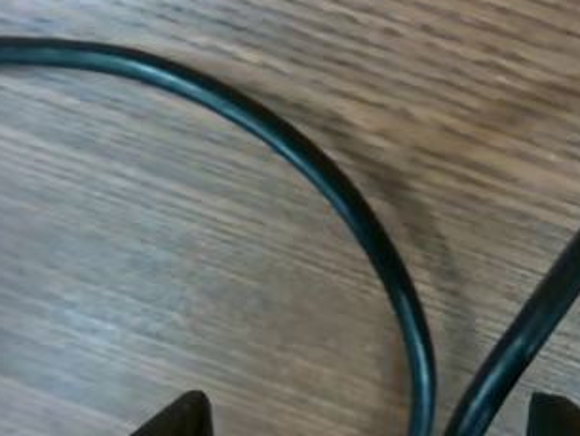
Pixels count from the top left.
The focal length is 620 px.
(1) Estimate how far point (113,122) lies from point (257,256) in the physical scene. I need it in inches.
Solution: Roughly 1.6 in.
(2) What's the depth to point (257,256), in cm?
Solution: Roughly 13.7 cm.
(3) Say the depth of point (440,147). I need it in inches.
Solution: Roughly 4.7 in.
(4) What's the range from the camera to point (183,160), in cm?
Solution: Roughly 13.5 cm.
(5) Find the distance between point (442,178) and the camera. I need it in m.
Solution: Roughly 0.122 m.
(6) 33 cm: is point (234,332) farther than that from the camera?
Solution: No.
